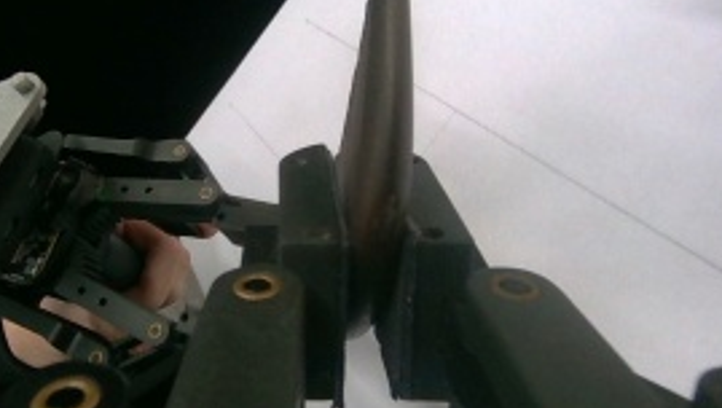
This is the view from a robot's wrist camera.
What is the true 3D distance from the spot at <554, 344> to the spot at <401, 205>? 3.0 centimeters.
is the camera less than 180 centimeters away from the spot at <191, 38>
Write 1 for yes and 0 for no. 1
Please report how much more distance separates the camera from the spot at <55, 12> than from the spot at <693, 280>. 71.6 centimeters.
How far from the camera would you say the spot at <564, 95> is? 28.1 centimeters.
